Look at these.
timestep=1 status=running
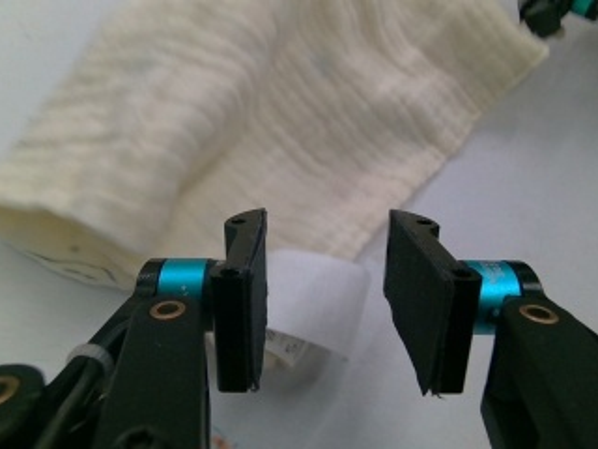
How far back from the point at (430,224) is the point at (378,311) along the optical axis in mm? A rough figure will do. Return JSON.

{"value_mm": 56}

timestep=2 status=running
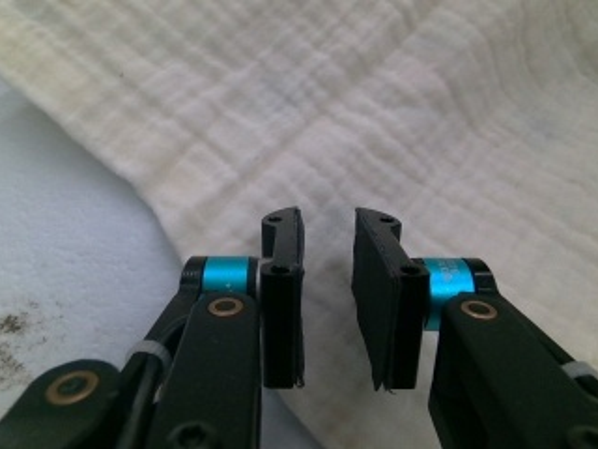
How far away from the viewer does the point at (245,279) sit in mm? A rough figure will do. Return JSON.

{"value_mm": 76}

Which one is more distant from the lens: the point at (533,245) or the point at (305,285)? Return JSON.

{"value": "point at (533,245)"}

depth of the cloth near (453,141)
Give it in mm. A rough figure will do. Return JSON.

{"value_mm": 124}

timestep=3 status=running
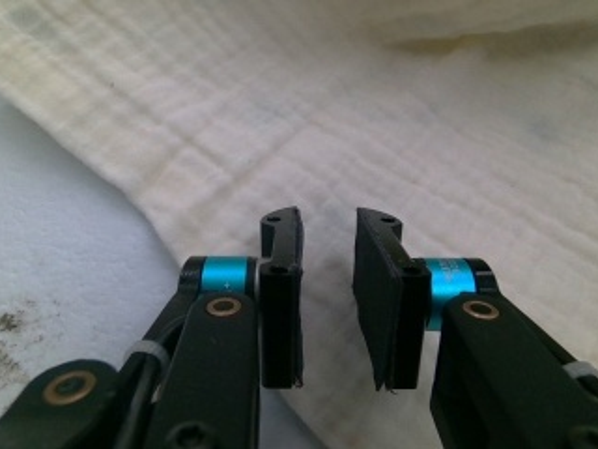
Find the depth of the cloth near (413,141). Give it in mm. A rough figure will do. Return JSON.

{"value_mm": 123}

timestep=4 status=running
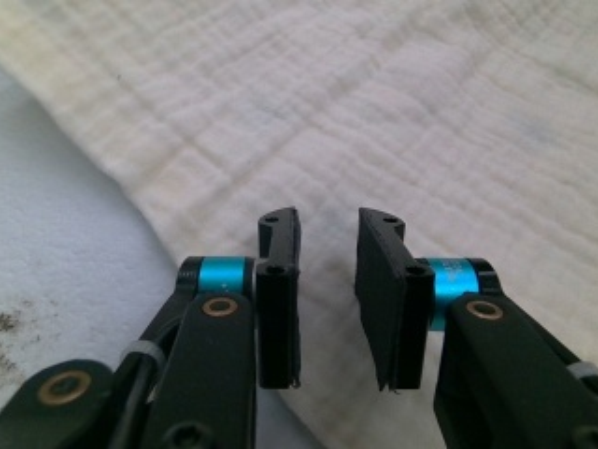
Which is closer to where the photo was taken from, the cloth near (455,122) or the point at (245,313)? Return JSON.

{"value": "point at (245,313)"}

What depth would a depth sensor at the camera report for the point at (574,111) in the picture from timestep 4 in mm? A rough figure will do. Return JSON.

{"value_mm": 157}

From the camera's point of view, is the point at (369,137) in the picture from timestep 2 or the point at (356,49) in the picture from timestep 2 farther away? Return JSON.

{"value": "point at (356,49) in the picture from timestep 2"}

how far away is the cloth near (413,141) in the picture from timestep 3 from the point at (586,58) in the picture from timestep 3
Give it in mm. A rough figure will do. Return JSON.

{"value_mm": 91}

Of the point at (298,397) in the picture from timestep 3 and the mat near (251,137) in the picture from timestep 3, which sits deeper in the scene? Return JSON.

{"value": "mat near (251,137) in the picture from timestep 3"}

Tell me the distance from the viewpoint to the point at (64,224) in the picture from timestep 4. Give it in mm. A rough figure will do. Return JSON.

{"value_mm": 111}

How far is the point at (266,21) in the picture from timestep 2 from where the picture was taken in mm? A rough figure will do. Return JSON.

{"value_mm": 135}

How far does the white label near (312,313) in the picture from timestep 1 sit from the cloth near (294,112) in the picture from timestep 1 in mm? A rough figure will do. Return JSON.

{"value_mm": 99}

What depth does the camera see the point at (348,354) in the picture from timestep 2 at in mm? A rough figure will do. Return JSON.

{"value_mm": 89}

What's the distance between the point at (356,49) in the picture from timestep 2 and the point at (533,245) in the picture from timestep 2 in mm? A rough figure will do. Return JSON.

{"value_mm": 84}

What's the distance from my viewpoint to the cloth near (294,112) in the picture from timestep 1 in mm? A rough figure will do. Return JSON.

{"value_mm": 187}

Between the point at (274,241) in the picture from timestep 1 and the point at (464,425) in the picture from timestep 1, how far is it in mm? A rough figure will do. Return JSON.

{"value_mm": 93}

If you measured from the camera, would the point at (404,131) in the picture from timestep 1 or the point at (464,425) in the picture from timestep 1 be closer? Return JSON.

{"value": "point at (464,425) in the picture from timestep 1"}

